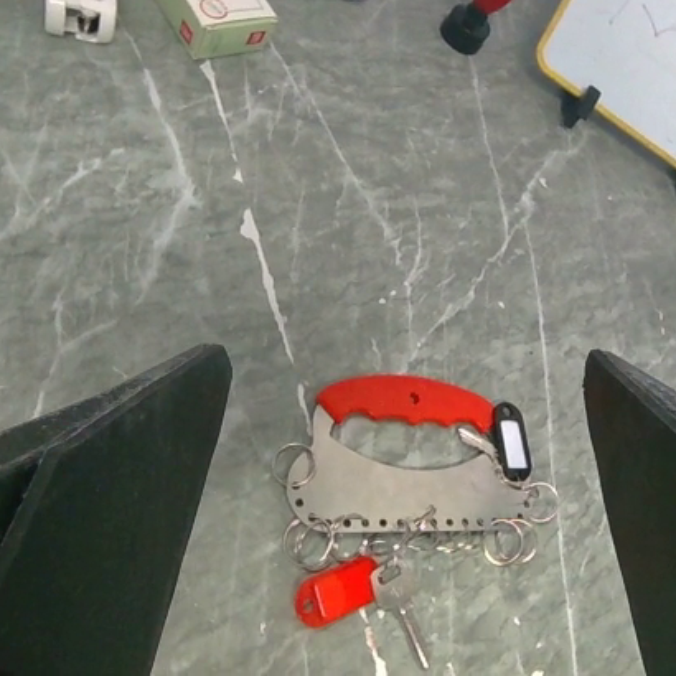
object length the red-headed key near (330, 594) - 3.9 cm.
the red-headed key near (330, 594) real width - 2.2 cm.
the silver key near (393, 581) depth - 32.7 cm.
